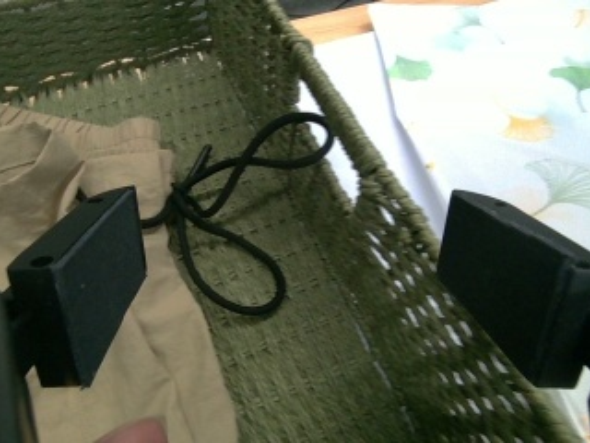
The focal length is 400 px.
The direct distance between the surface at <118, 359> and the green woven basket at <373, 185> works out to 0.15 meters.
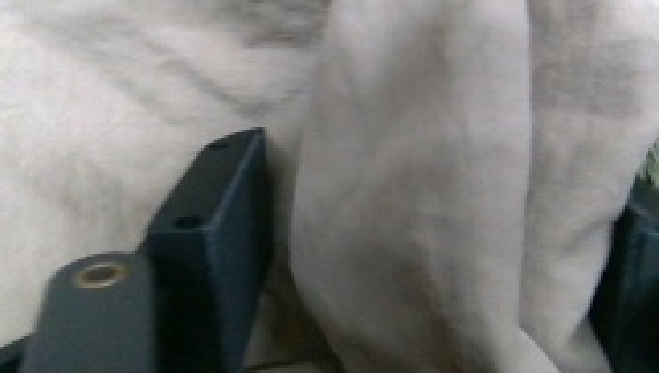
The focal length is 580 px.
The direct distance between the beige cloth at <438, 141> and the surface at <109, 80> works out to 0.08 meters.
